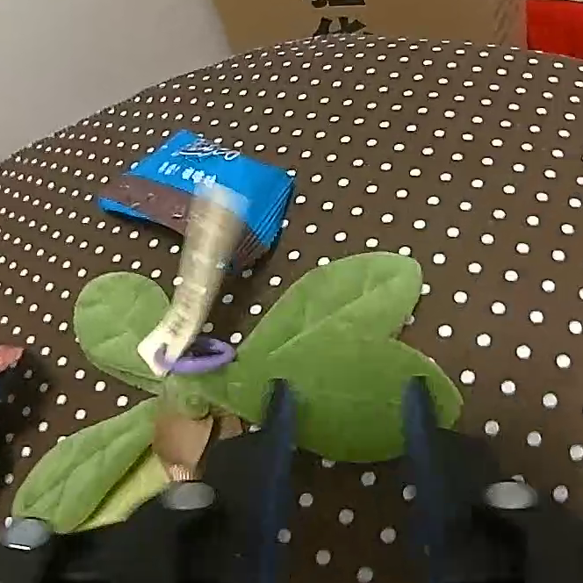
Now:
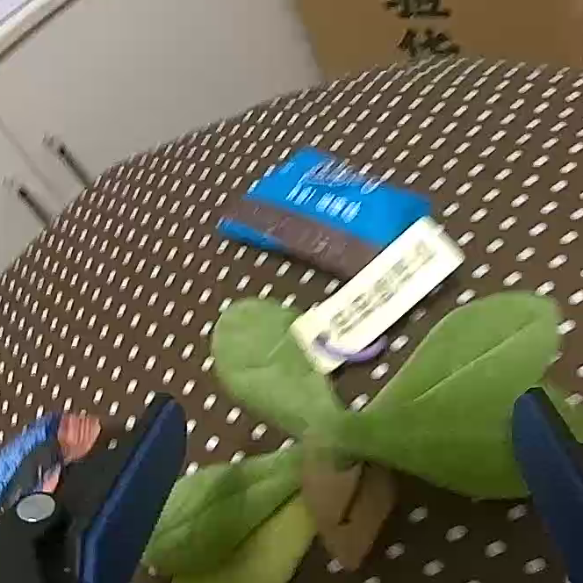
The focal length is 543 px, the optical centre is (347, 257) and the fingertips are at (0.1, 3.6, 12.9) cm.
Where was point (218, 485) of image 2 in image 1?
[83, 446]
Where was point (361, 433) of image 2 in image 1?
[213, 388]
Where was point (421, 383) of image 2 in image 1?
[275, 339]
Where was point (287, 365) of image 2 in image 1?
[140, 332]
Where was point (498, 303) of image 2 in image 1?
[356, 262]
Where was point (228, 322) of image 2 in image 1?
[86, 297]
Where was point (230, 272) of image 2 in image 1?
[106, 248]
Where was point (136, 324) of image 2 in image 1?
[20, 302]
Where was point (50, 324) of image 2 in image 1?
out of view
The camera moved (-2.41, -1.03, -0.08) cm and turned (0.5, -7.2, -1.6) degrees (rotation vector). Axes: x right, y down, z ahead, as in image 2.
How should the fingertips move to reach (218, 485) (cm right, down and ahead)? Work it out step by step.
Same point in image 1: (83, 446)
Lens distortion: too large to triangulate
Depth ~ 13.7 cm
Right of the camera ~ -3.6 cm
Down from the camera ~ 6.3 cm
From the fingertips = (right, down, depth) - fingertips = (-3.6, 6.3, 13.7) - (0.1, 3.6, 12.9) = (-3.7, 2.7, 0.8) cm
Between the fingers? no
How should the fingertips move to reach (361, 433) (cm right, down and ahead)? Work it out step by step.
Same point in image 1: (213, 388)
Lens distortion: too large to triangulate
Depth ~ 13.8 cm
Right of the camera = (x - centre x) * depth / focal length = (361 - 347) * 13.8 / 543 = 0.4 cm
Down from the camera = (y - centre y) * depth / focal length = (433 - 257) * 13.8 / 543 = 4.5 cm
From the fingertips = (right, down, depth) - fingertips = (0.4, 4.5, 13.8) - (0.1, 3.6, 12.9) = (0.3, 0.9, 0.9) cm
Between the fingers? maybe
